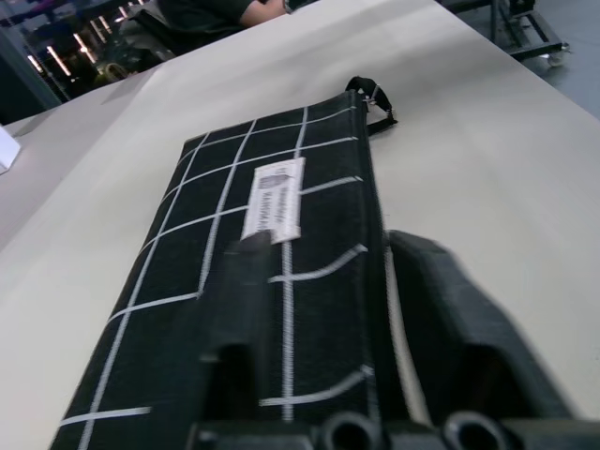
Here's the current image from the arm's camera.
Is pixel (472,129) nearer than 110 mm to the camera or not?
No.
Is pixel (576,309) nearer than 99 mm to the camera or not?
No.
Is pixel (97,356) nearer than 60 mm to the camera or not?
No.
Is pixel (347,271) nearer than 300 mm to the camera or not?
Yes.
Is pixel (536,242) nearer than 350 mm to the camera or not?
Yes.
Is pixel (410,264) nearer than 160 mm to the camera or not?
Yes.
